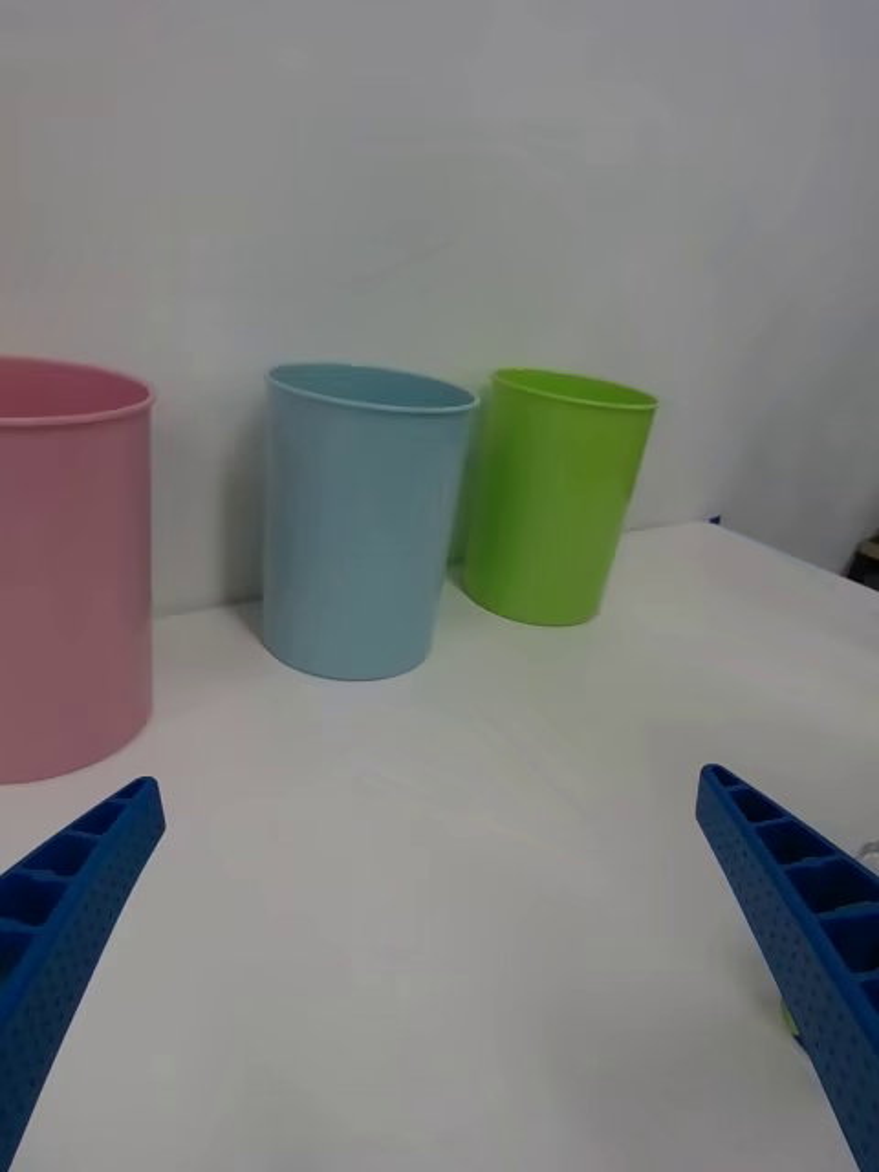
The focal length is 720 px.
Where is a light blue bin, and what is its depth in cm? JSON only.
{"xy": [356, 522], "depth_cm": 48.9}
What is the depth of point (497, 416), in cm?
65.0
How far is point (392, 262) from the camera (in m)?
0.59
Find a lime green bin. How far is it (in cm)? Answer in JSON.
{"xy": [552, 491], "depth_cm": 62.5}
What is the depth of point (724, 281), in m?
0.84
